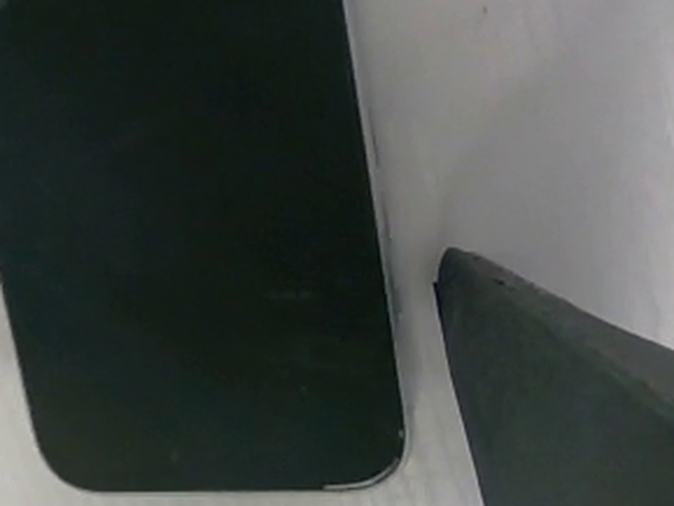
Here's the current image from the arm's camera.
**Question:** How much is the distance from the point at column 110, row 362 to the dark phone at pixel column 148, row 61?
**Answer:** 58 millimetres

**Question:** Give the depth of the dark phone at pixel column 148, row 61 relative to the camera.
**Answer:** 149 millimetres

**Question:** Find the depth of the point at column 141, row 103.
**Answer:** 152 millimetres

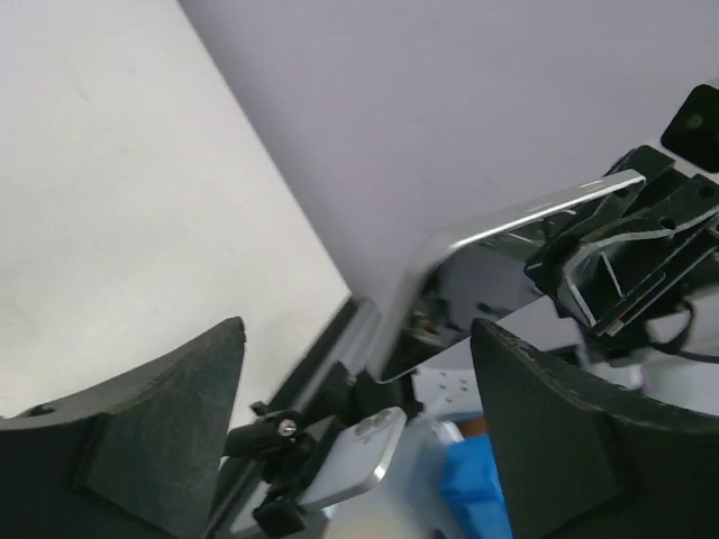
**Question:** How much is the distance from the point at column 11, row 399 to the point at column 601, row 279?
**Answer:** 425 millimetres

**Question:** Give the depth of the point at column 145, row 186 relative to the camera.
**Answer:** 520 millimetres

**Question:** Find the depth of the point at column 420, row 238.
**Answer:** 800 millimetres

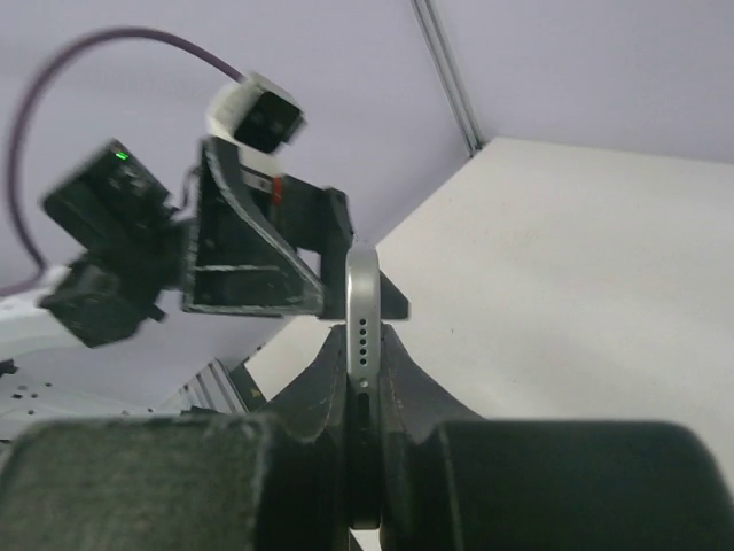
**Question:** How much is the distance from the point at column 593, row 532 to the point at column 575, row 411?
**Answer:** 522 millimetres

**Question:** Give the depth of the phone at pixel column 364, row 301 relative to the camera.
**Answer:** 112 millimetres

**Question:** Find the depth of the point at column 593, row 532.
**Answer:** 29 millimetres

